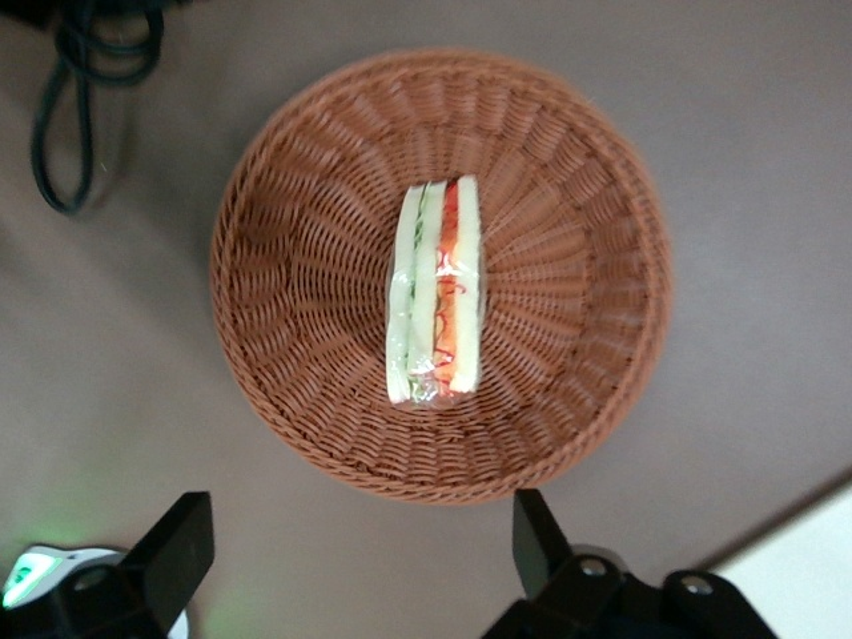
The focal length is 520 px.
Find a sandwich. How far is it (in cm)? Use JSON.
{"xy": [435, 297], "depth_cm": 28.8}
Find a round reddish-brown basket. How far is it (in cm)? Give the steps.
Location: (294, 200)
Opposite edges: (212, 300), (667, 254)
Size in pixels = √((667 − 212)² + (300 − 254)²) = 457 px
Real size ≈ 28.9 cm
Distance from the camera = focal length × real size ÷ size in pixels = 520 × 28.9 ÷ 457 = 32.9 cm
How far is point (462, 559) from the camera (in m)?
0.435
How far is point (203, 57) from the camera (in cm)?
35.4
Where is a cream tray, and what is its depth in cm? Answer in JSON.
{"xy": [806, 566], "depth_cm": 40.8}
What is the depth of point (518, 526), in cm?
14.0
